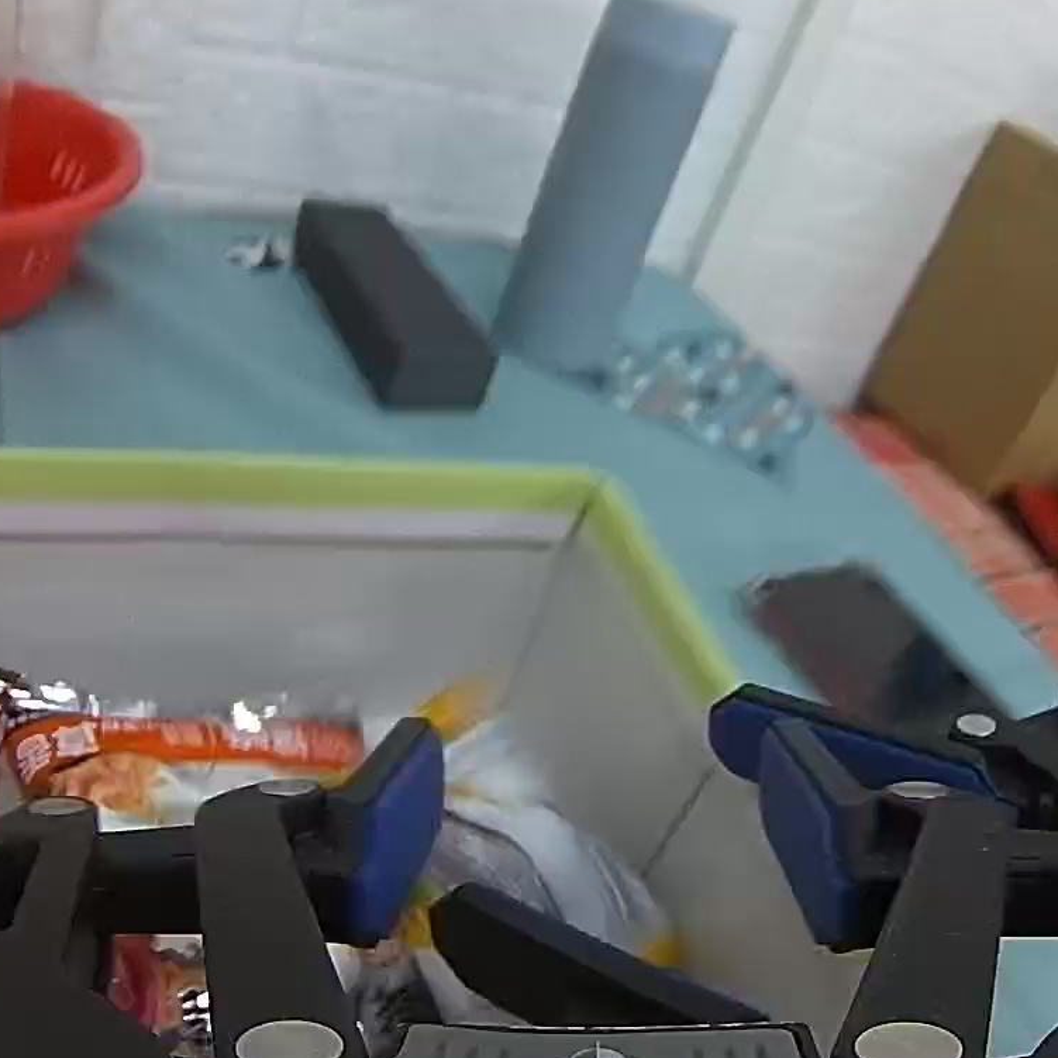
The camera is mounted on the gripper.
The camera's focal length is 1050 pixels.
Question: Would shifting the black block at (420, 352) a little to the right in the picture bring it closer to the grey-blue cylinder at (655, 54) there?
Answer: Yes.

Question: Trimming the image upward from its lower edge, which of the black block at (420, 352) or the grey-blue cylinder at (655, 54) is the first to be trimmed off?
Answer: The black block.

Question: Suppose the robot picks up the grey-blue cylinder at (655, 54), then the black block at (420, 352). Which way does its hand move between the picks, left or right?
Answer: Left.

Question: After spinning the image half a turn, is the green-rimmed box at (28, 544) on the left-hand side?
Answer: No.

